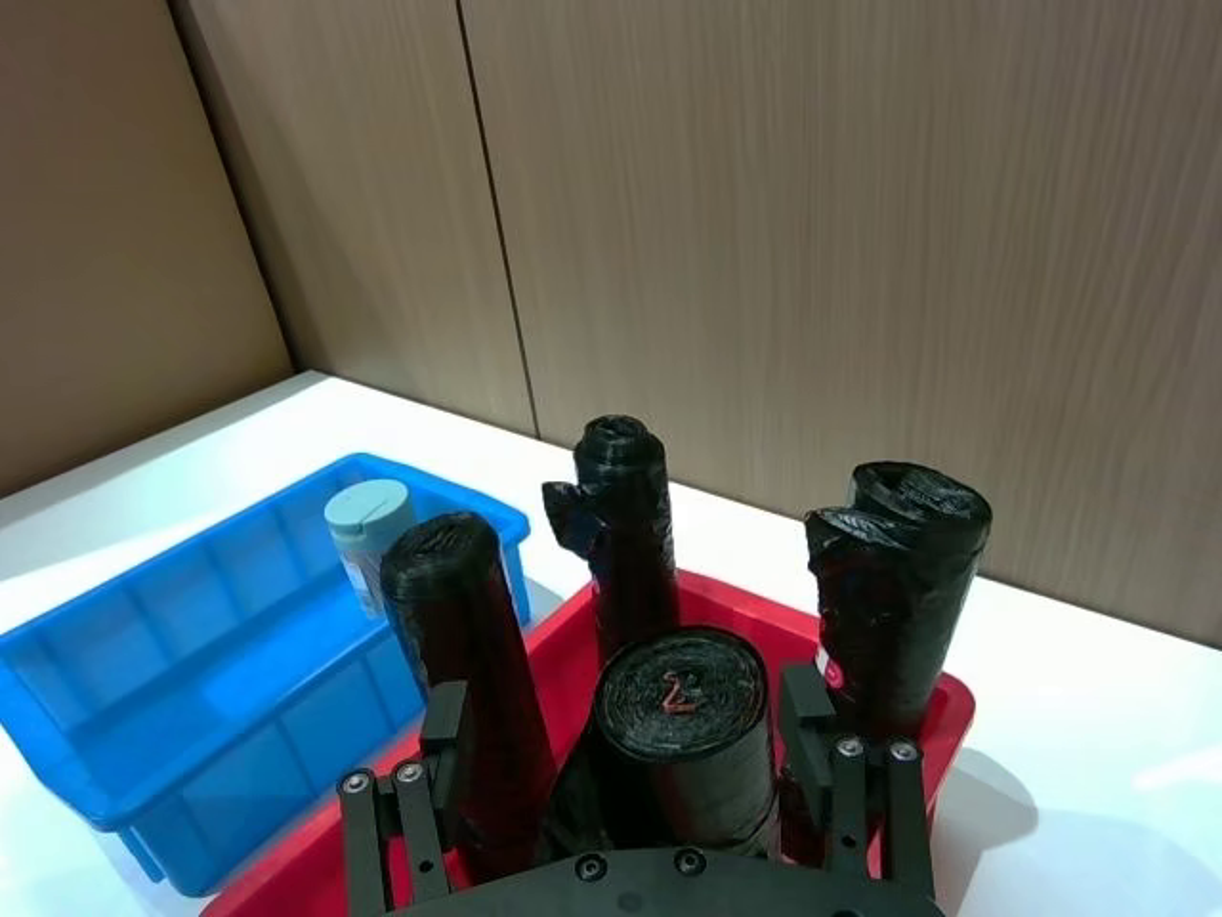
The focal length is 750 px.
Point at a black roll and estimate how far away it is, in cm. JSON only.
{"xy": [898, 553], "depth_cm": 24.1}
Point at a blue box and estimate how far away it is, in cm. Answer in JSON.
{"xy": [201, 696], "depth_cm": 42.8}
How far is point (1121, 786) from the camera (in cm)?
32.4
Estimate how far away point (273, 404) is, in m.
0.813
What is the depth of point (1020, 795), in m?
0.326
